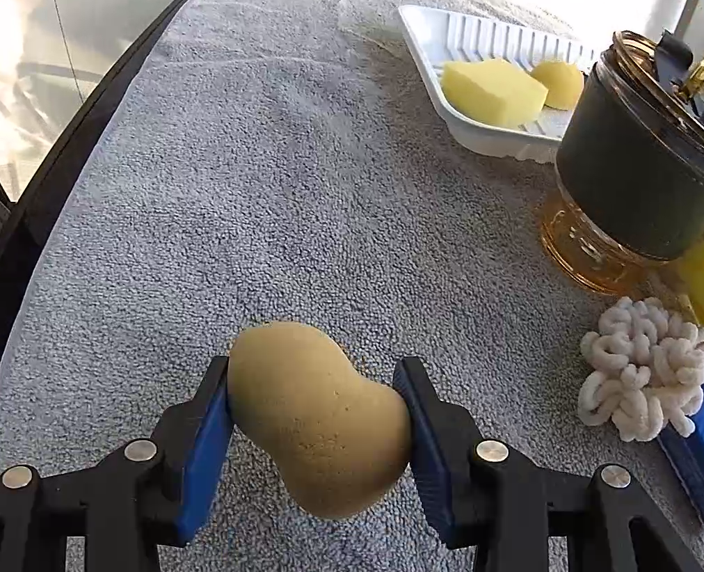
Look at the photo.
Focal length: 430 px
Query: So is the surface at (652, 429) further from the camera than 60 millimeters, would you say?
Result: yes
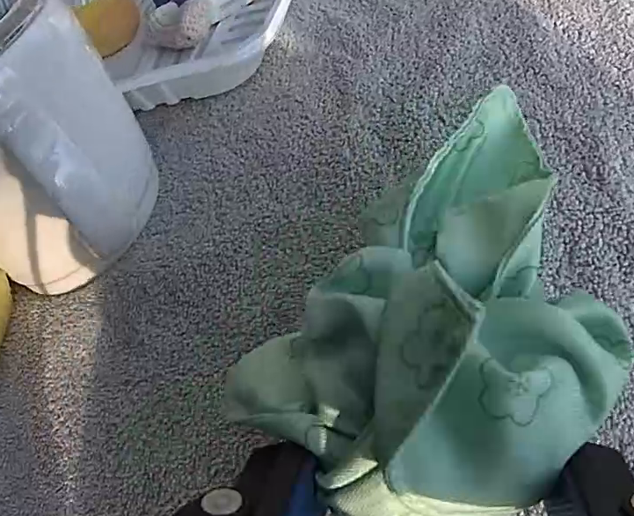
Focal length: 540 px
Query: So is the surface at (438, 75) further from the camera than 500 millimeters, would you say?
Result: no
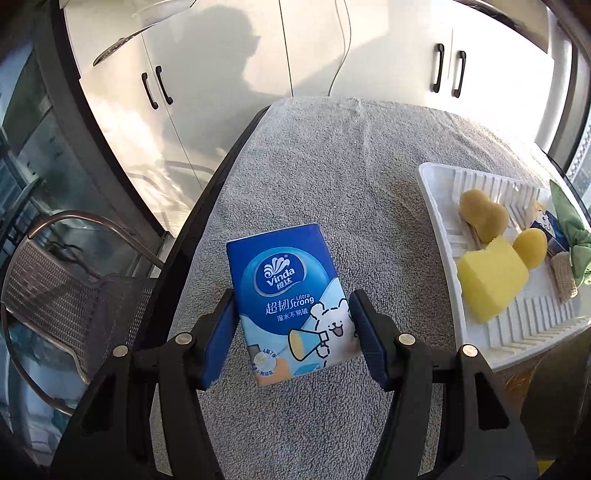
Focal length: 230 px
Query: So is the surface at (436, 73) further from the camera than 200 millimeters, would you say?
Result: yes
